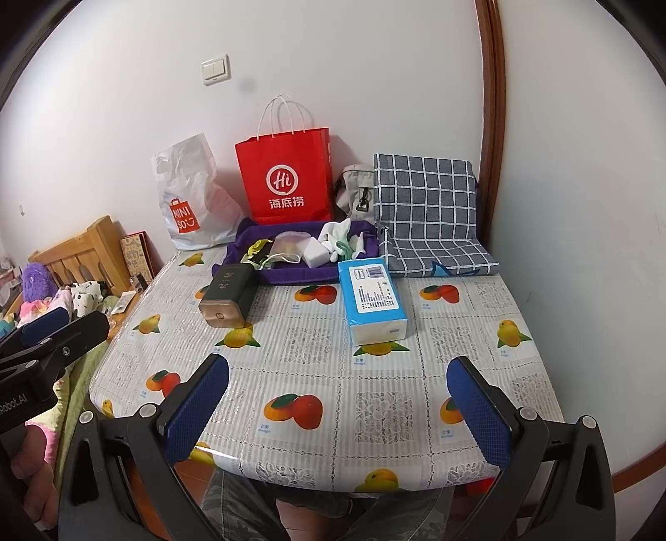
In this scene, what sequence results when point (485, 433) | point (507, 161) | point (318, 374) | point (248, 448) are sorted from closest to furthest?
point (485, 433)
point (248, 448)
point (318, 374)
point (507, 161)

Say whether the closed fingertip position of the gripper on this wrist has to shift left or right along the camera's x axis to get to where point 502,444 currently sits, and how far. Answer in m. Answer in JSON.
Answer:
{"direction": "right", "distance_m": 0.051}

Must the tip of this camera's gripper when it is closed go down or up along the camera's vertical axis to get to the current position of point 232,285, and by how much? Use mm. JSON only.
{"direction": "up", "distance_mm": 32}

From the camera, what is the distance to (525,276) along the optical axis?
55.7 cm

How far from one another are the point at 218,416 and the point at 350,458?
0.20 meters

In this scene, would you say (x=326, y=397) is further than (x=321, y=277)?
No

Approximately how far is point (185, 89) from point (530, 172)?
1014 millimetres

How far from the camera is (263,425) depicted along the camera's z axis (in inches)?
11.95

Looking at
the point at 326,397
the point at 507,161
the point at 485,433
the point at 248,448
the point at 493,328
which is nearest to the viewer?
the point at 485,433

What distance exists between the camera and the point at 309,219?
682mm

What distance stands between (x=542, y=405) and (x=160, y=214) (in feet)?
3.96

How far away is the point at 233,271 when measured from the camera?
0.48m

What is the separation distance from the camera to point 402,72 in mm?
512

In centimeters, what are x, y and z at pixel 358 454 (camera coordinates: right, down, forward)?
(2.5, 21.5, 27.0)

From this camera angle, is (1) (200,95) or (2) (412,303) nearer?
(2) (412,303)

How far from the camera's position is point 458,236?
0.60 meters

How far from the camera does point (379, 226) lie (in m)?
0.59

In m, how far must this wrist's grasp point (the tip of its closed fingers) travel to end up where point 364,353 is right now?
0.27

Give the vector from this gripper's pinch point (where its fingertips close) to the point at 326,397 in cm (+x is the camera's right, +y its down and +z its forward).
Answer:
(-1.8, 12.6, 20.8)

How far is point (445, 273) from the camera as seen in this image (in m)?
0.51

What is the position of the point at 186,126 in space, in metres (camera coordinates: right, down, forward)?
(-0.480, -0.493, 0.591)

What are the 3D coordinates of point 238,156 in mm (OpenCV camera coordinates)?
(-260, -330, 572)

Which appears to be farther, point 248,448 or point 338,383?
point 338,383

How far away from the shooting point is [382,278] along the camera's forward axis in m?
0.44

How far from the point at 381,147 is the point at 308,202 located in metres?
0.27

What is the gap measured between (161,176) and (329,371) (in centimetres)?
62.0

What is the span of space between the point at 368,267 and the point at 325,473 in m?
0.34
